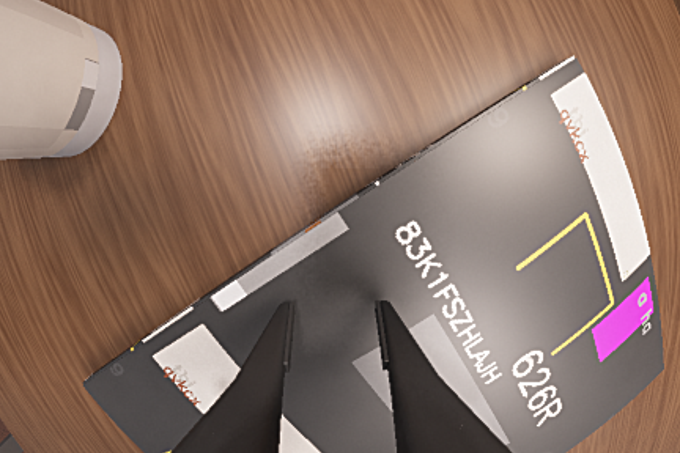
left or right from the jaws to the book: Right.
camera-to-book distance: 105 millimetres.
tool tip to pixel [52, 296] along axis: 12 millimetres.
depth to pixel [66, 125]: 86 millimetres.
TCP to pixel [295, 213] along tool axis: 23 millimetres.
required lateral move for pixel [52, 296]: Left.
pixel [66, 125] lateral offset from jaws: 88 millimetres to the left.
